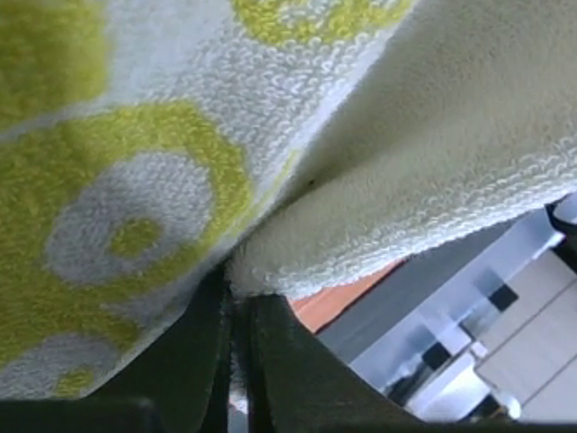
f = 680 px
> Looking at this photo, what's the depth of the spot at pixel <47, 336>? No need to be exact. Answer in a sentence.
From the lens, the spot at pixel <47, 336> is about 94mm away.
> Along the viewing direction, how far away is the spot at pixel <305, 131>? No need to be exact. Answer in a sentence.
The distance between the lens and the spot at pixel <305, 131> is 89mm.
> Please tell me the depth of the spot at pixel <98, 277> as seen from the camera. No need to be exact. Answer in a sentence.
From the lens, the spot at pixel <98, 277> is about 90mm away.
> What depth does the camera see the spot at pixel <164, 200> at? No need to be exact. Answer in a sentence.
Relative to the camera, the spot at pixel <164, 200> sits at a depth of 85mm.
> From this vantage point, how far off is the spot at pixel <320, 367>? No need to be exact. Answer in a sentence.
The spot at pixel <320, 367> is at a depth of 88mm.
